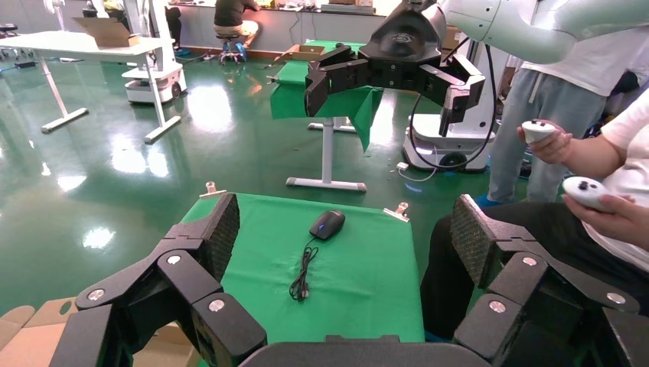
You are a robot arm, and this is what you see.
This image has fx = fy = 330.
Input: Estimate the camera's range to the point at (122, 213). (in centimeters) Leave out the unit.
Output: 159.8
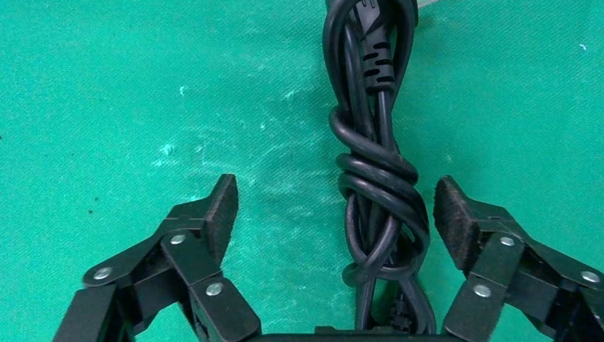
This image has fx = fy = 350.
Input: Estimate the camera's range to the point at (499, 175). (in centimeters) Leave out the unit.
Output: 18.0
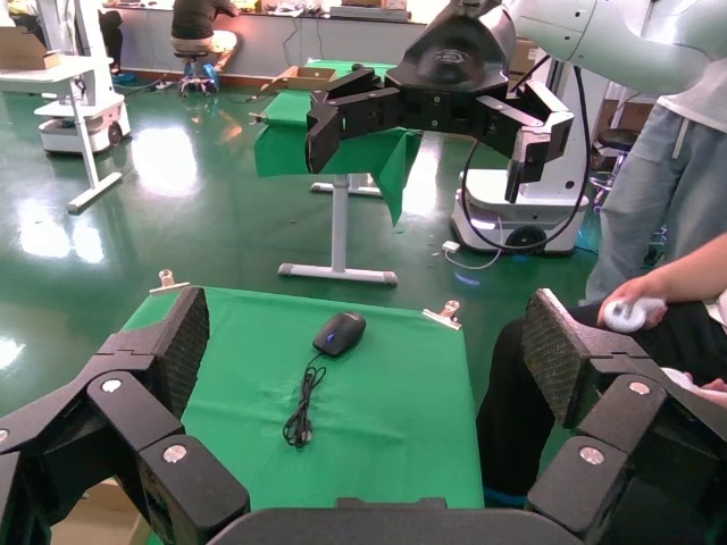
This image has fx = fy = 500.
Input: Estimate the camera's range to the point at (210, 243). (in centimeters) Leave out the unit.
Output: 201.2
